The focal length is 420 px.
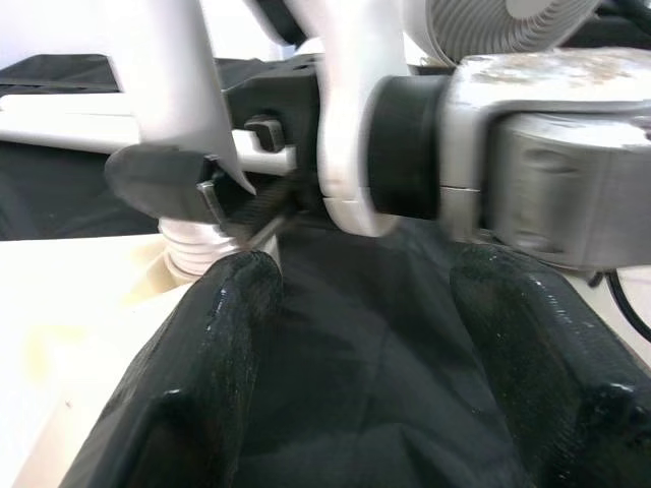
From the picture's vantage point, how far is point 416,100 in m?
0.11

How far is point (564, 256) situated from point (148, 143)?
133 millimetres

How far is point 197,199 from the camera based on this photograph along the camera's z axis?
12.8 centimetres

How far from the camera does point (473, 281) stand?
8.7cm

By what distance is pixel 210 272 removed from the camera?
7.9cm

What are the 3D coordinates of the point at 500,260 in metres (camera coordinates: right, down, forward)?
(0.033, 0.003, 0.079)

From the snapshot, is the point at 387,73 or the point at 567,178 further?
the point at 387,73

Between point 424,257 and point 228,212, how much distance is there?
0.381 feet

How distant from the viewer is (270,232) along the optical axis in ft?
0.49

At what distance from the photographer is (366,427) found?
0.15 meters

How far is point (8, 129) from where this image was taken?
0.993 feet

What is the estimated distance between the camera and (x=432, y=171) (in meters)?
0.11

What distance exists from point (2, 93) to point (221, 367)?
0.48m

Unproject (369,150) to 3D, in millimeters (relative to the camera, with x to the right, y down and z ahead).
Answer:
(12, -26, 116)

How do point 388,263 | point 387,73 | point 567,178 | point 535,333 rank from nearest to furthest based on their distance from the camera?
point 535,333 < point 567,178 < point 387,73 < point 388,263

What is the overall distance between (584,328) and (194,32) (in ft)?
0.44

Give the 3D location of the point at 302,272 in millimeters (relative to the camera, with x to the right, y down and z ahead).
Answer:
(-13, 15, 210)

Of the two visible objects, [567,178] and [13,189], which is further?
[13,189]

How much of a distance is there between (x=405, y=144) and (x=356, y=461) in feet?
0.36

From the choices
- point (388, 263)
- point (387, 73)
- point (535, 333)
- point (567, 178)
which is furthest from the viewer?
point (388, 263)

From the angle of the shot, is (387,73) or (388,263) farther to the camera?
(388,263)

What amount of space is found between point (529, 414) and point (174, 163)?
0.12 meters

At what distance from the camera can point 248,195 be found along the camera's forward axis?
0.14 meters
